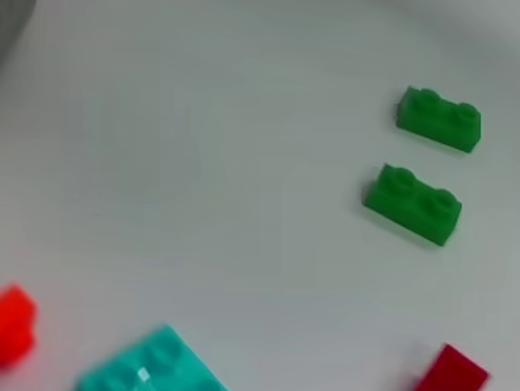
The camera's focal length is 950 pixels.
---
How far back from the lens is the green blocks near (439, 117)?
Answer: 368 mm
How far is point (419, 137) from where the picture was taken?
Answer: 370 mm
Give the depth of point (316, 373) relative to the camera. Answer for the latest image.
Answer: 281 mm
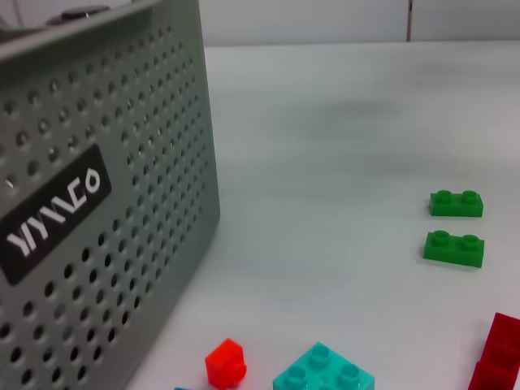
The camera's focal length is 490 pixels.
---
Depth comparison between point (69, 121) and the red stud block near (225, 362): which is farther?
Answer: the red stud block near (225, 362)
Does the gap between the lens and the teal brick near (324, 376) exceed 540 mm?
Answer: no
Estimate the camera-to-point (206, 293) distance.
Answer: 286 mm
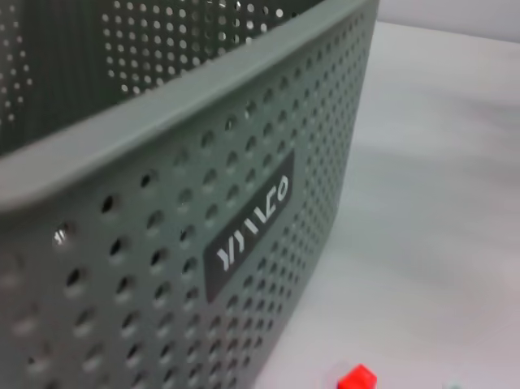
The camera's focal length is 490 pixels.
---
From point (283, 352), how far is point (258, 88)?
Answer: 153 mm
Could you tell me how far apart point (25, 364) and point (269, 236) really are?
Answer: 96 mm
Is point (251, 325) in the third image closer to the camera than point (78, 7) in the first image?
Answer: yes
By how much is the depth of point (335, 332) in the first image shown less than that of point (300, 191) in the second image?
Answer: 89 mm
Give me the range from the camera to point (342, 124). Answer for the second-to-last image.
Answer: 493 mm
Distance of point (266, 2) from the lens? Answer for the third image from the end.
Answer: 398 mm
